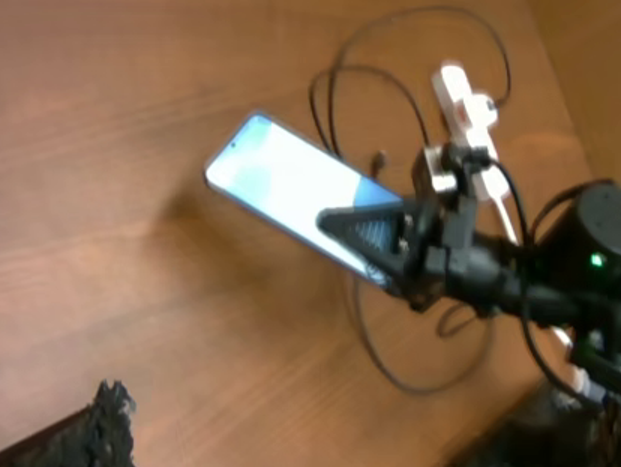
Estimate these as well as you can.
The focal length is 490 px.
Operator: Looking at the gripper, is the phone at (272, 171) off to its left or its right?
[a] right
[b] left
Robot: [b]
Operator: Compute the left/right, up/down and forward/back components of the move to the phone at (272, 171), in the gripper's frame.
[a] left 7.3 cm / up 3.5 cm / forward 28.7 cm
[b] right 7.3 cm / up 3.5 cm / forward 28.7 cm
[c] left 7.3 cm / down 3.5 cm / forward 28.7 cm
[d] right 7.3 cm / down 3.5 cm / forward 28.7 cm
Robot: [c]
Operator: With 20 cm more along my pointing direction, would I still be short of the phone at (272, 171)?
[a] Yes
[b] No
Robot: [a]
